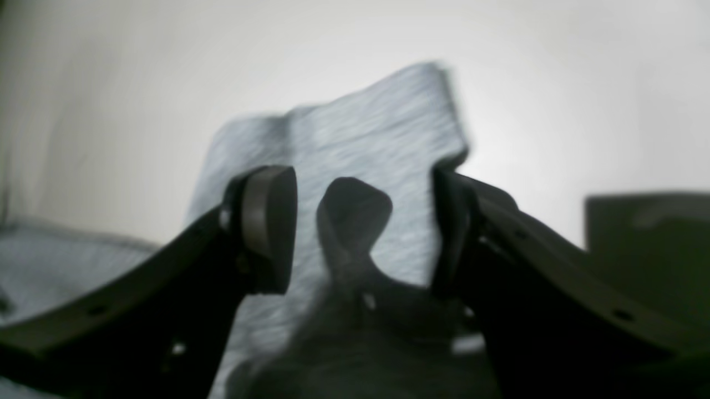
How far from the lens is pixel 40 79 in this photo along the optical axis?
0.854 ft

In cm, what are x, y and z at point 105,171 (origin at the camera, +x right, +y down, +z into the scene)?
(-17.8, -2.0, 21.4)

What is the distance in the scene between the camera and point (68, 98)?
237 mm

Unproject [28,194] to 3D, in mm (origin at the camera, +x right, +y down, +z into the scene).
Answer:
(-319, -6, 290)

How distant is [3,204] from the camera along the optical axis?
32.2 cm

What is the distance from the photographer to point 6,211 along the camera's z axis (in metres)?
0.32

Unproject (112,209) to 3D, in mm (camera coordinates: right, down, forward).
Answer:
(-171, 6, 212)

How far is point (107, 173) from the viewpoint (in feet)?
0.70

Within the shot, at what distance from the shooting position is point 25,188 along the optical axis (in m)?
0.29

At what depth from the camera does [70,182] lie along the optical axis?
0.24m

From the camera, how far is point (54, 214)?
26.1cm

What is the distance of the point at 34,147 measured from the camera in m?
0.27
